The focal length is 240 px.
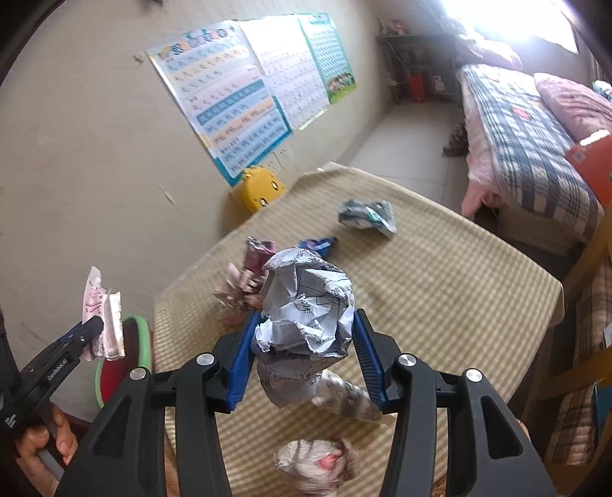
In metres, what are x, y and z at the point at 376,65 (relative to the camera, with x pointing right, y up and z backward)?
(0.584, 1.609, -1.408)

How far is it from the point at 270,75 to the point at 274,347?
100.4cm

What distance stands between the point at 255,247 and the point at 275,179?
1.944 feet

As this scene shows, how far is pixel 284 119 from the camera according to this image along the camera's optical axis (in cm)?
86.3

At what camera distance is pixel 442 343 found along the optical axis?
21.7cm

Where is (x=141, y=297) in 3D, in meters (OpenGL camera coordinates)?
(-0.494, -0.119, -0.571)

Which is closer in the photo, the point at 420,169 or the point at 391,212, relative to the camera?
the point at 391,212

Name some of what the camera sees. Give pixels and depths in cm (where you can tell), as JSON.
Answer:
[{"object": "crumpled paper ball", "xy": [306, 317], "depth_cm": 10.6}, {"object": "bed", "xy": [528, 153]}]

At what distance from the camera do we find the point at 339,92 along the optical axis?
1114 mm

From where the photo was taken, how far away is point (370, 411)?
171mm

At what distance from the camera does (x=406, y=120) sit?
59.69 inches

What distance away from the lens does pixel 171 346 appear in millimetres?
342

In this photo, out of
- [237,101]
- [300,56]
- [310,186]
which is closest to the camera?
[310,186]

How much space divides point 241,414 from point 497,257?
396mm

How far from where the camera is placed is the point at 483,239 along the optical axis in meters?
0.27

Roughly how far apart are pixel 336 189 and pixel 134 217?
1.761ft

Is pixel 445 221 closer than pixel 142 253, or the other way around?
pixel 445 221

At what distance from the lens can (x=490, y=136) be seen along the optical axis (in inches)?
13.43
